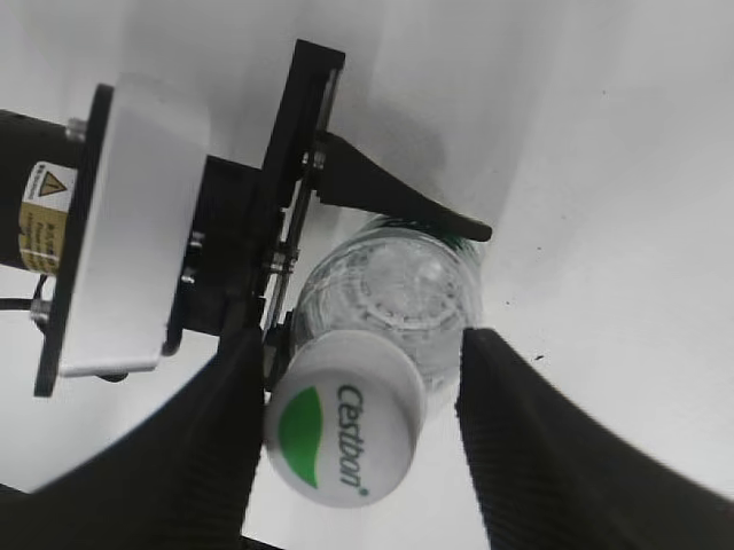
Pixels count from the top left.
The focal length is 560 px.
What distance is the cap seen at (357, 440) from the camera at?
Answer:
From where the picture was taken, the cap seen at (357, 440) is about 10.4cm away.
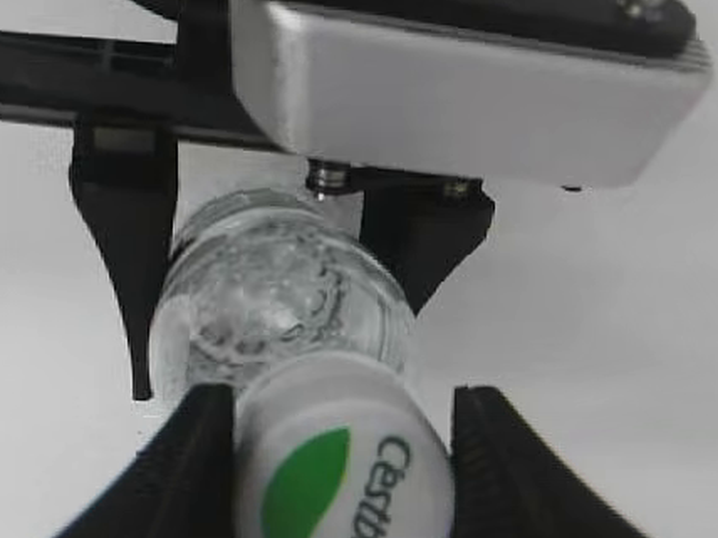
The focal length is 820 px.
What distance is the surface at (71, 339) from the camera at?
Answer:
From where the picture was taken, the surface at (71, 339) is about 27.0cm away.
